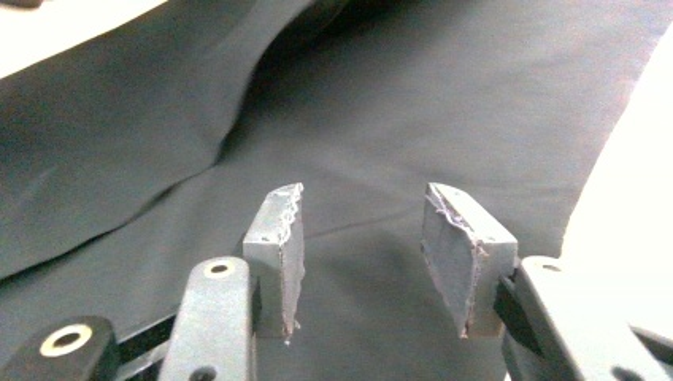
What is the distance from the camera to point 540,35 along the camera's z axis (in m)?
0.21

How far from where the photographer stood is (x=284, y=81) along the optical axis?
23.3 centimetres

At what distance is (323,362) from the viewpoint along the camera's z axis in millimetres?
135

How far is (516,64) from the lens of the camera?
0.657ft

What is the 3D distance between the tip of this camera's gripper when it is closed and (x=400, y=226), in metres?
0.05

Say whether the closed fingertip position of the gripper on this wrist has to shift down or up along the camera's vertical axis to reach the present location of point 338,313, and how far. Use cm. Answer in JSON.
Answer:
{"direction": "down", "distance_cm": 4.5}

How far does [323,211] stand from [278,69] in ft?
0.39

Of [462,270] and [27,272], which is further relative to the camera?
[27,272]

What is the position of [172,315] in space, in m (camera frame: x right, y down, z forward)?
(-0.031, 0.024, 0.065)

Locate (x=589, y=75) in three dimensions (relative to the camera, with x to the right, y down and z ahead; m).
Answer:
(0.140, -0.063, 0.189)

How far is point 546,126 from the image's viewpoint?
17.7 centimetres

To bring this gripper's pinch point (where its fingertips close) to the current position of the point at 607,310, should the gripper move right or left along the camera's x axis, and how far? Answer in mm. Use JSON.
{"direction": "right", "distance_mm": 35}

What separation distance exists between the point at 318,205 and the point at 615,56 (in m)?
0.19

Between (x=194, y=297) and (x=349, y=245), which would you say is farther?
(x=349, y=245)

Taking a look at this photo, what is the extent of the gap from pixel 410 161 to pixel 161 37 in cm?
17.4

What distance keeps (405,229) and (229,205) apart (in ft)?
0.33

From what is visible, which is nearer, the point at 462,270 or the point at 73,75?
the point at 462,270

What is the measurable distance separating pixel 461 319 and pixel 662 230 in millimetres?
116

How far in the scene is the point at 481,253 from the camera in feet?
0.23

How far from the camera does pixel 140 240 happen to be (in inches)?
7.57

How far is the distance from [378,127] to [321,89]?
0.05 meters

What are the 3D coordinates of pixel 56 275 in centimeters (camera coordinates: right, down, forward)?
(-15.1, 4.6, 18.5)

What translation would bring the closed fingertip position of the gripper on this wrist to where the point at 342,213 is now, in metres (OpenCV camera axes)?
(-0.006, 0.005, 0.059)

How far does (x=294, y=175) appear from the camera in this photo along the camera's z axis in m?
0.20

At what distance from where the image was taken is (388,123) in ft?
0.65
